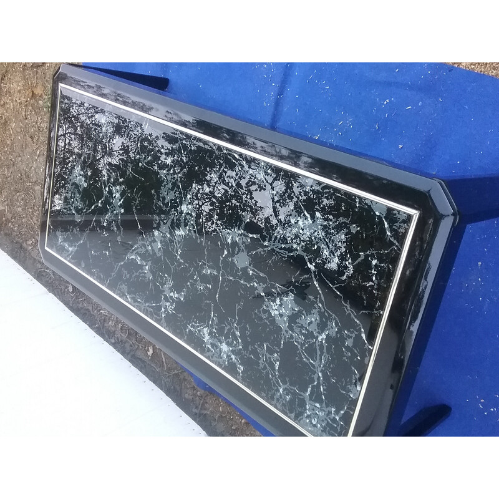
the black marble pattern glass camera range - 1.27 m.
viewer distance to the surface at column 156, row 65 - 1.70 m.
foreground pick, the surface at column 136, row 319 vs the surface at column 418, row 315 - The surface at column 418, row 315.
distance the black marble pattern glass at column 227, row 253 to the surface at column 398, row 108 - 0.55 m.
